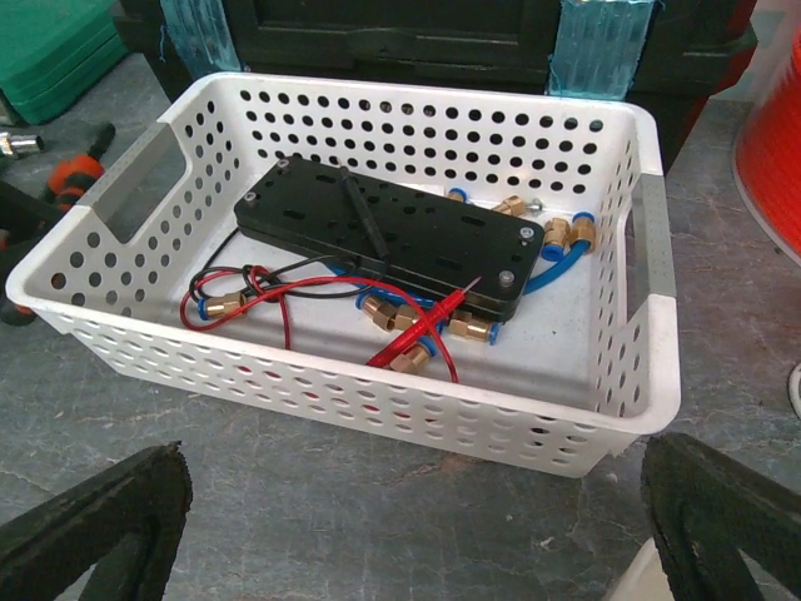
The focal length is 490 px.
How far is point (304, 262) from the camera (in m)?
0.291
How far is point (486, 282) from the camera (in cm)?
27.6
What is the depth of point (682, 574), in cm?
8.2
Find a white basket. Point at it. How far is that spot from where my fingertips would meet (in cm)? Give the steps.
Where the fingertips would meet: at (401, 466), depth ≈ 9.6 cm
White basket: at (577, 378), depth ≈ 26.6 cm
Ahead = object depth - fingertip depth = 26.6 - 9.6 = 17.0 cm
Right of the fingertips ≈ 9.8 cm
Down from the fingertips ≈ 1.1 cm
Total distance = √(ahead² + right² + down²) = √(17.0² + 9.8² + 1.1²) = 19.7 cm
